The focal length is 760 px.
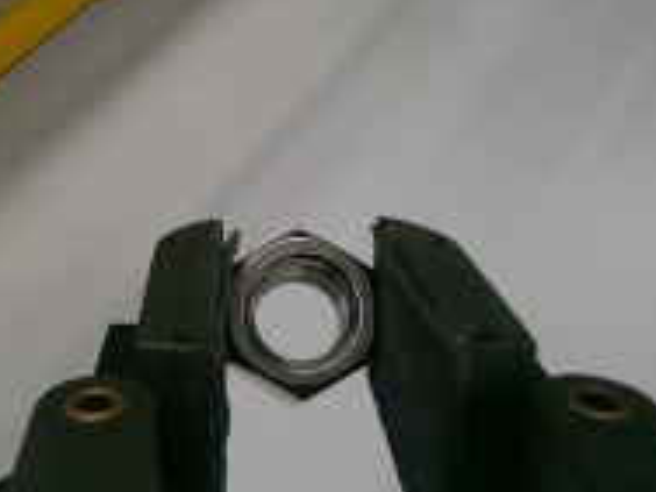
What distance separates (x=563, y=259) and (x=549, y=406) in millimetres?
244

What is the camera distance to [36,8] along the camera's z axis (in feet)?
1.020

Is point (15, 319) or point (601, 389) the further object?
point (15, 319)

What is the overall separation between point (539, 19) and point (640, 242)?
120 mm

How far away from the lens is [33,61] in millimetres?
325

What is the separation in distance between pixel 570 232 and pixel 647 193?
38 mm

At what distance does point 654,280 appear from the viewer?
0.297 metres

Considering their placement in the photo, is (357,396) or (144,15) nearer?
(357,396)

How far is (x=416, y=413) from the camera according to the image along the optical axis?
7.8cm

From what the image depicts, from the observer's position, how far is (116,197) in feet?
0.965

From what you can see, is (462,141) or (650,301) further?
(462,141)

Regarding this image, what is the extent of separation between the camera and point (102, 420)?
61 millimetres

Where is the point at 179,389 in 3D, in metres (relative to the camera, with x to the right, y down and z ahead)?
(-0.014, 0.013, 0.069)

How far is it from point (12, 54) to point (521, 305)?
23.0 cm

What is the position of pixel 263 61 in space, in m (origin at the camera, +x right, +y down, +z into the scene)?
(-0.030, -0.083, 0.338)

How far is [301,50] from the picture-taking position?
343 mm

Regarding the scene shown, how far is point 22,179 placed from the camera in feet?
0.964
